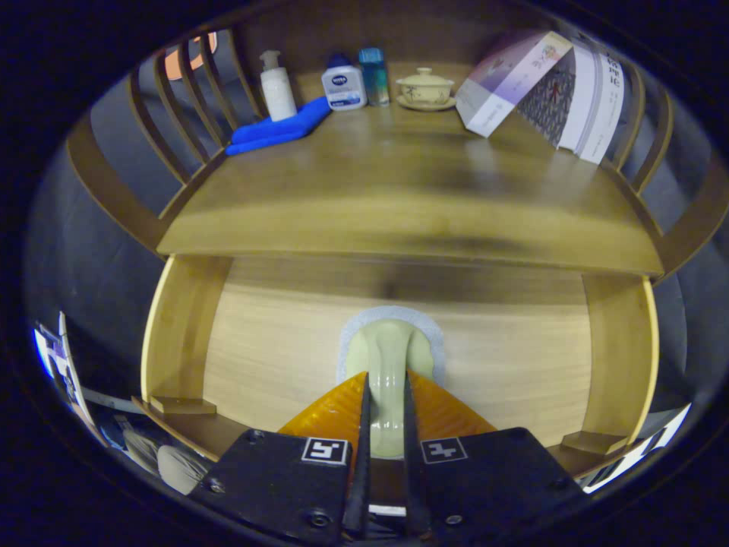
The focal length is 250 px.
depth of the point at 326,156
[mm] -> 224mm
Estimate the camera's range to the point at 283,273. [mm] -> 295mm
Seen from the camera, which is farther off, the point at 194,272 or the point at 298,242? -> the point at 194,272
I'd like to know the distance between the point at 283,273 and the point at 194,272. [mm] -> 120mm
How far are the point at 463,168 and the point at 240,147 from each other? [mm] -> 302mm
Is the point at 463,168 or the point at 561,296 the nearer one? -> the point at 463,168
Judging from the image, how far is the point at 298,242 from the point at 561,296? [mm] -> 286mm
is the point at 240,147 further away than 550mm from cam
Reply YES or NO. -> NO
